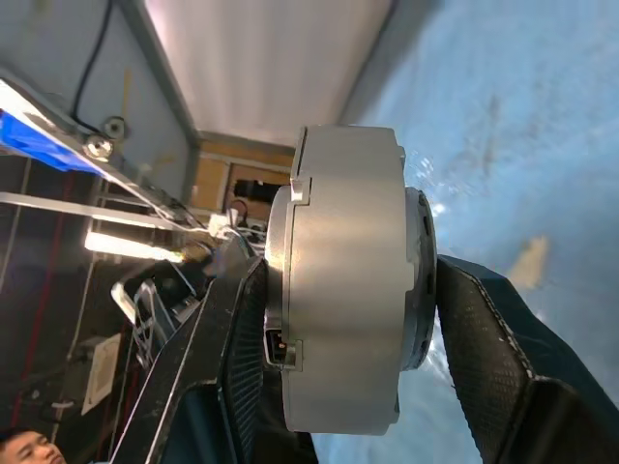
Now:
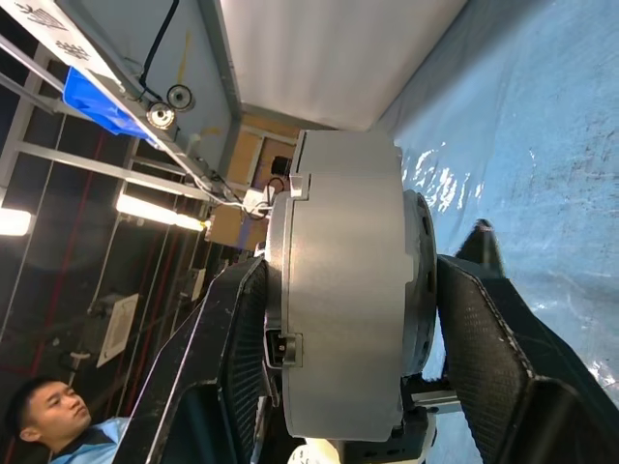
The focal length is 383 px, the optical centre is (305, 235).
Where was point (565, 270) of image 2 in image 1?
[450, 248]
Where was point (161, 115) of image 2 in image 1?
[98, 147]
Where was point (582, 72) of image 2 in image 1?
[455, 67]
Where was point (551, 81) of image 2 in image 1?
[437, 79]
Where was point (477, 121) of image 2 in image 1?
[393, 123]
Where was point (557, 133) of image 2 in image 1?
[442, 125]
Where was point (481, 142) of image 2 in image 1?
hidden
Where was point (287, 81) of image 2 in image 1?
[237, 105]
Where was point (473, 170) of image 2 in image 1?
hidden
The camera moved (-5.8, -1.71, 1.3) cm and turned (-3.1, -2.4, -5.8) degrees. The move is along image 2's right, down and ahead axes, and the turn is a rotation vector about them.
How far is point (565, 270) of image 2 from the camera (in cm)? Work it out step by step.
Match in image 1: (450, 248)
Lens distortion: small
With the camera's turn undone = (450, 248) rotated by (3.1, 2.4, 5.8) degrees = (467, 243)
Shift in x = 467 − 565 = -98 px
Pixels from centre = 467 − 305 = 162 px
Depth = (focal length × move right − pixels from centre × move ahead) / shift = (383 × (-5.8) − 162 × 1.3) / (-98) = (-2221.4 − 210.6) / (-98) = -2432 / (-98) = 24.8 cm
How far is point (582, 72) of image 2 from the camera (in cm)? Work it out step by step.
Match in image 1: (455, 67)
Lens distortion: small
With the camera's turn undone = (455, 67) rotated by (3.1, 2.4, 5.8) degrees = (496, 56)
Shift in x = 496 − 582 = -86 px
Pixels from centre = 496 − 305 = 191 px
Depth = (focal length × move right − pixels from centre × move ahead) / shift = (383 × (-5.8) − 191 × 1.3) / (-86) = (-2221.4 − 248.3) / (-86) = -2469.7 / (-86) = 28.7 cm
